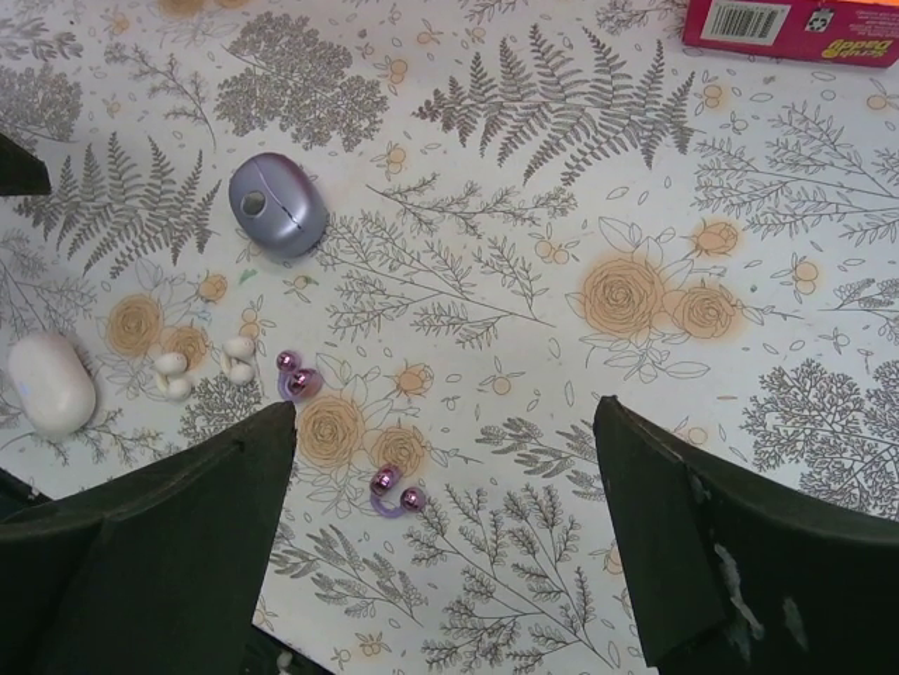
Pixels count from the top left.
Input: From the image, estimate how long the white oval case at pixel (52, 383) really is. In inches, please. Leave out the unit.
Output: 2.6
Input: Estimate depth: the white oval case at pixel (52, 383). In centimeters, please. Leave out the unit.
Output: 31.7
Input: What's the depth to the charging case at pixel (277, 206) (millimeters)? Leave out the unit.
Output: 303
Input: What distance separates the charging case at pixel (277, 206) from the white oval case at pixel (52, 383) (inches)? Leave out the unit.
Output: 6.6
